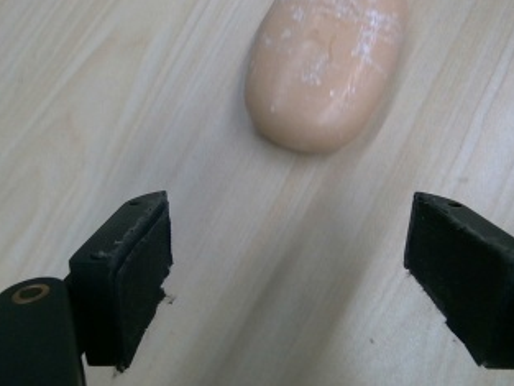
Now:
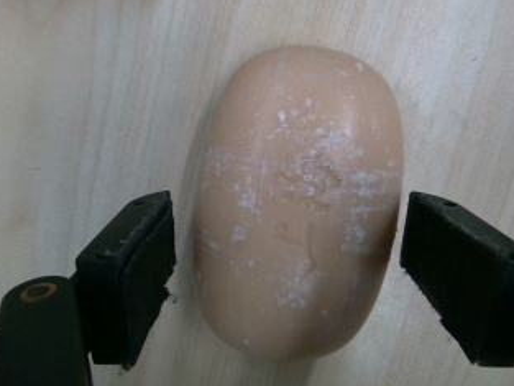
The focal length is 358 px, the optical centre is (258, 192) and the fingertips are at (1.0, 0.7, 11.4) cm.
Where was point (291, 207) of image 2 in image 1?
[322, 22]
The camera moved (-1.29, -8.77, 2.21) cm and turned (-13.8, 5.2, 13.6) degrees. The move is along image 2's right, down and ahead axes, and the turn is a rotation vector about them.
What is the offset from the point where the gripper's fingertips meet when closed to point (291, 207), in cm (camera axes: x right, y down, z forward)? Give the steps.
In image 1: (322, 22)
Lens distortion: small
Corrected for the turn = (322, 22) rotated by (13.8, -5.2, -13.6) degrees = (237, -106)
Parallax in y = -106 - 207 = -313 px
Pixels from centre = -106 - 192 = -298 px
Depth = (focal length * move down - pixels from centre * move ahead) / parallax = (358 * (-8.77) - (-298) * 2.21) / (-313) = (-3139.66 - (-658.58)) / (-313) = -2481.08 / (-313) = 7.9 cm
Right of the camera = (x - centre x) * depth / focal length = (291 - 258) * 7.9 / 358 = 0.7 cm
Down from the camera = (y - centre y) * depth / focal length = (207 - 192) * 7.9 / 358 = 0.3 cm
From the fingertips = (right, down, depth) - fingertips = (0.7, 0.3, 7.9) - (1.0, 0.7, 11.4) = (-0.3, -0.4, -3.5) cm
Between the fingers? maybe
